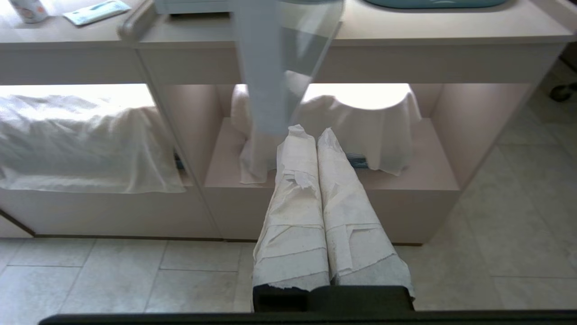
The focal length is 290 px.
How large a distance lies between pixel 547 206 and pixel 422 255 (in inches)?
26.42

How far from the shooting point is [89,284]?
1.165 metres

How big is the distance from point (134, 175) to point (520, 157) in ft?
5.825

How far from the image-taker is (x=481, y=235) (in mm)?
1243

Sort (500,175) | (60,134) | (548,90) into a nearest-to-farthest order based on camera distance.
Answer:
1. (60,134)
2. (500,175)
3. (548,90)

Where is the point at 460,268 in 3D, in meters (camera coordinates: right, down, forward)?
(0.683, 0.421, 1.160)

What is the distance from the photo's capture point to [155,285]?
115.4 centimetres

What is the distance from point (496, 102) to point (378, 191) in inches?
15.58

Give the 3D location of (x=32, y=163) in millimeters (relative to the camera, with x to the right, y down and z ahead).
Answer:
(-880, 2, 995)

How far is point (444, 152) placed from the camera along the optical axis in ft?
3.322

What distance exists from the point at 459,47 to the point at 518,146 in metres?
1.319

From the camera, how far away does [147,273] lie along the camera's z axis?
1.186m

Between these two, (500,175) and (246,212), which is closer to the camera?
(246,212)

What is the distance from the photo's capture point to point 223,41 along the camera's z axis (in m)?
0.565

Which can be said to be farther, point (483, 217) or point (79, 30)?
point (483, 217)

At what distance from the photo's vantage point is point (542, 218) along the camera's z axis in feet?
4.222

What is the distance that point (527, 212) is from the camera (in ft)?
4.283

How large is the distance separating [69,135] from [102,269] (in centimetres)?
59.4

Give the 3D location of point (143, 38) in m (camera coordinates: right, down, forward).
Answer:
(-0.290, -0.247, 0.579)

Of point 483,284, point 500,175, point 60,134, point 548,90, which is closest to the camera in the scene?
point 60,134

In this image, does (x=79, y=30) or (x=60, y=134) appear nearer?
(x=79, y=30)

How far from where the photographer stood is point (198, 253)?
1233mm

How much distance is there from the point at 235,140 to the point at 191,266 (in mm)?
560
